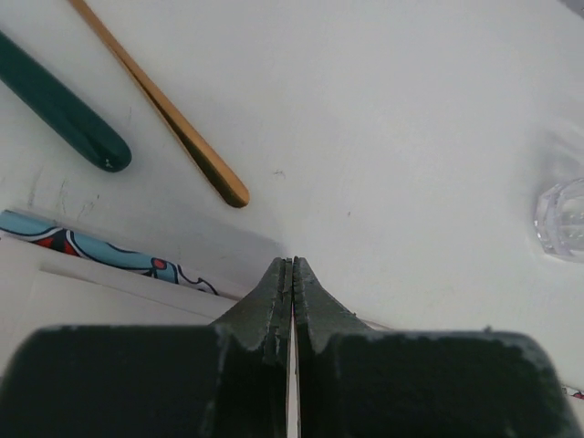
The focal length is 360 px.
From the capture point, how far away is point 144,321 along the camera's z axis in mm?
144

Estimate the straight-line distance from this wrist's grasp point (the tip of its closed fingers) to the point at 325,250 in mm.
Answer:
27

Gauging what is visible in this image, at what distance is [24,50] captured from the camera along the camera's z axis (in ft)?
0.45

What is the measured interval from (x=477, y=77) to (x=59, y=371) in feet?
0.77

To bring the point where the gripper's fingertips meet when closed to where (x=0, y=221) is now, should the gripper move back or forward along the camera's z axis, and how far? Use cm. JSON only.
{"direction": "back", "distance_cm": 1.8}

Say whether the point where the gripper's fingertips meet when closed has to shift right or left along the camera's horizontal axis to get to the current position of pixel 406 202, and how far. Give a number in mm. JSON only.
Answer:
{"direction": "right", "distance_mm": 59}

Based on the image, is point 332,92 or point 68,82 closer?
point 68,82

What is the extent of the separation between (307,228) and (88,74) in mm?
113

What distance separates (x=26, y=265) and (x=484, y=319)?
21.9 cm

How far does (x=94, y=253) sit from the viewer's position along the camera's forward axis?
0.458 ft

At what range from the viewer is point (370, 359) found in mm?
32

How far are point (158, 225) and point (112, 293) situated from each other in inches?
1.26

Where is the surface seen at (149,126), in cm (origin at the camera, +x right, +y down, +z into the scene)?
(-6.1, -4.1, 15.1)

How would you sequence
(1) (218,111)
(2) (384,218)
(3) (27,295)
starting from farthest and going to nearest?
1. (2) (384,218)
2. (1) (218,111)
3. (3) (27,295)

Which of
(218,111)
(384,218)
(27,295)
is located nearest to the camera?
(27,295)

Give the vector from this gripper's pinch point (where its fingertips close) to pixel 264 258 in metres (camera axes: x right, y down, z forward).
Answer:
(-0.013, -0.002, 0.012)

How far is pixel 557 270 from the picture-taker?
0.697 feet

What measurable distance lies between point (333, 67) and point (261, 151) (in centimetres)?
5.8

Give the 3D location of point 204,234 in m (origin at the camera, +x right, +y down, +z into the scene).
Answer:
(-0.038, 0.005, 0.155)

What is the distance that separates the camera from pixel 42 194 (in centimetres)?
13.8

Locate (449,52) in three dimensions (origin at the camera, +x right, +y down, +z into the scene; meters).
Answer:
(0.088, -0.095, 0.198)

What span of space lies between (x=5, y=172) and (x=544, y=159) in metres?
0.27

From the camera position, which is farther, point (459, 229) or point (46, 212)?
point (459, 229)

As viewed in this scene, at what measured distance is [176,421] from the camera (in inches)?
1.13

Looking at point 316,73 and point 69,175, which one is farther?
point 316,73

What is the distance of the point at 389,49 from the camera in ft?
0.61

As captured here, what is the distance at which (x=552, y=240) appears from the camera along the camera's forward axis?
203 mm
